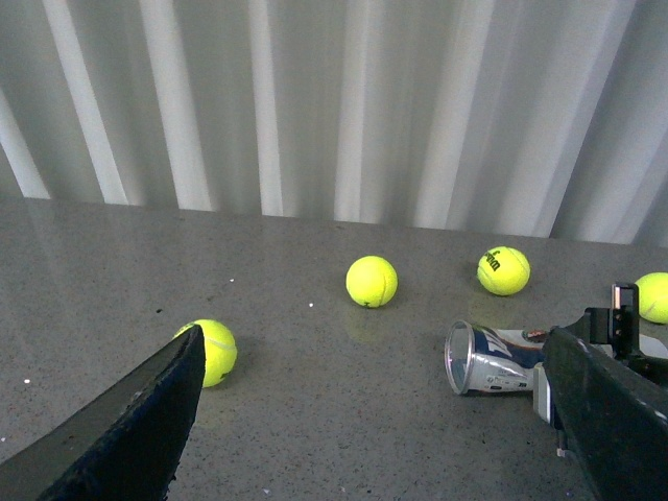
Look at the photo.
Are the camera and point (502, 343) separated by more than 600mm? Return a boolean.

false

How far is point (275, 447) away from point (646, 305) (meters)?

Estimated: 0.503m.

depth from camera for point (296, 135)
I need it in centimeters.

Point (296, 135) sits about 67.5cm away.

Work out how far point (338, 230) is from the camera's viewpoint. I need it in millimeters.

It's about 740mm away.

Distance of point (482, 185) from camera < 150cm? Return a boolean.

true

